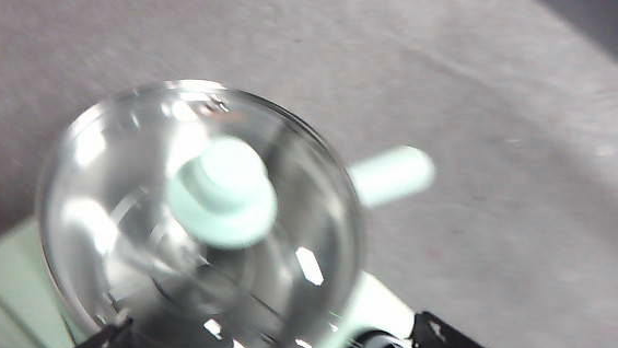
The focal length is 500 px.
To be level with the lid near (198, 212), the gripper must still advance 9.6 centimeters.
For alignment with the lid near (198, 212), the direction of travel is left.
